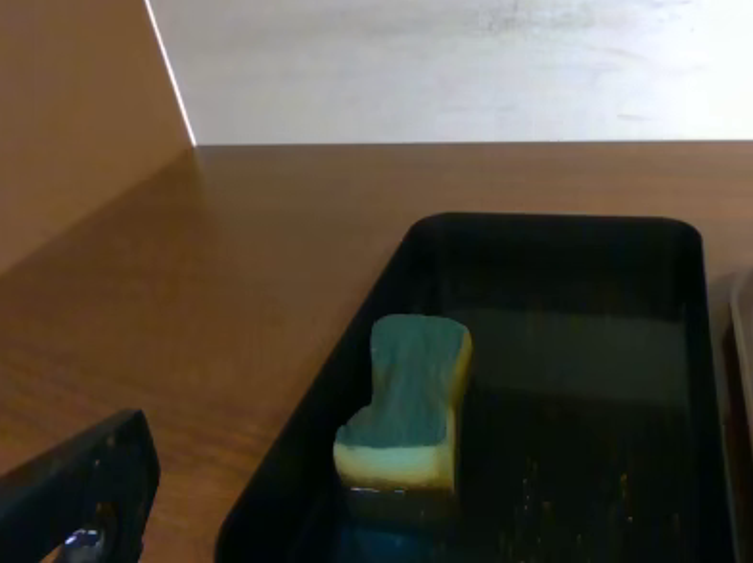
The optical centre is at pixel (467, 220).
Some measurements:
Using the camera's axis convention (x right, y down, z forward), give the vector in metres that goes from the gripper's fingertips to the sponge. -> (-0.029, 0.065, 0.183)
